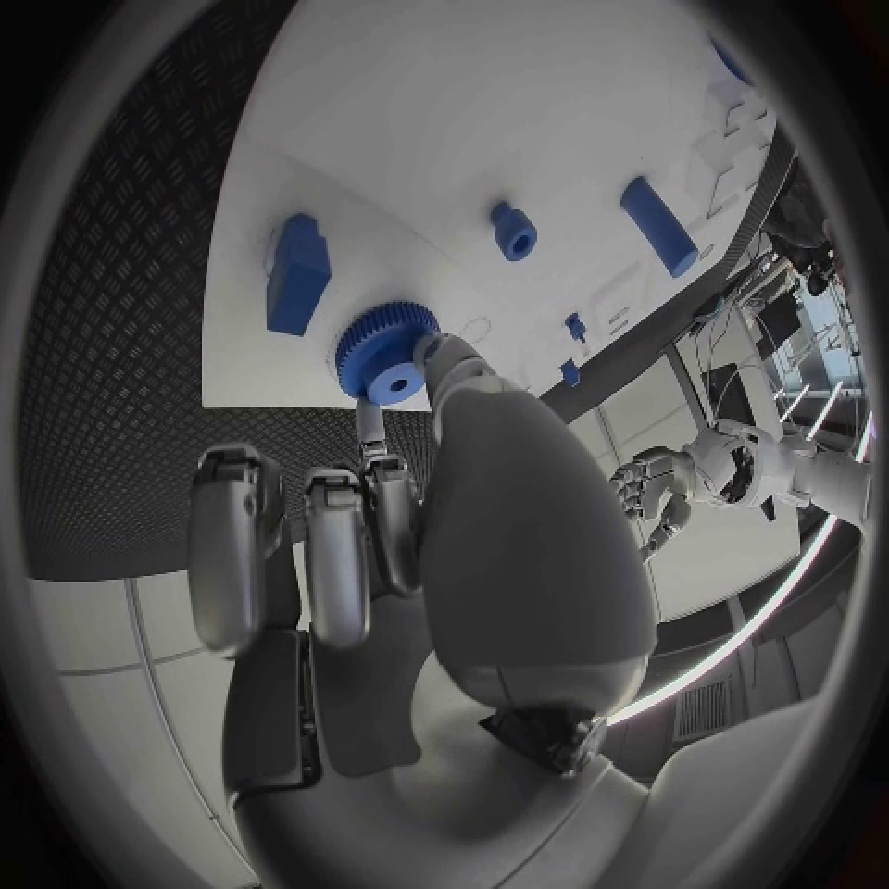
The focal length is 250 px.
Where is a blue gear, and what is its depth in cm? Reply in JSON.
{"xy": [375, 360], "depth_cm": 11.6}
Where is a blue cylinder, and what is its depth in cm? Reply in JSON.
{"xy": [513, 232], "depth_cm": 7.0}
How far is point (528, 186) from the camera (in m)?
0.079
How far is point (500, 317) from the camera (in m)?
0.157
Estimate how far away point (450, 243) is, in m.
0.095
